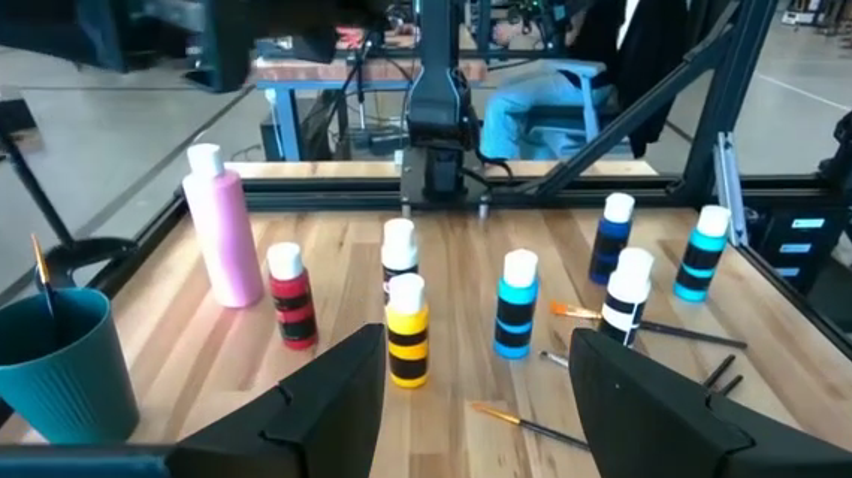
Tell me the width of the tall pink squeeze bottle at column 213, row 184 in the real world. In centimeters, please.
4.7 centimeters

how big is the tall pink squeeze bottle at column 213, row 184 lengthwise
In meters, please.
0.165 meters

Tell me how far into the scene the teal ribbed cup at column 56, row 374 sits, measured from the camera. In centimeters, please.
29.7 centimeters

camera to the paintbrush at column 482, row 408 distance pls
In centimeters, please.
39.2 centimeters

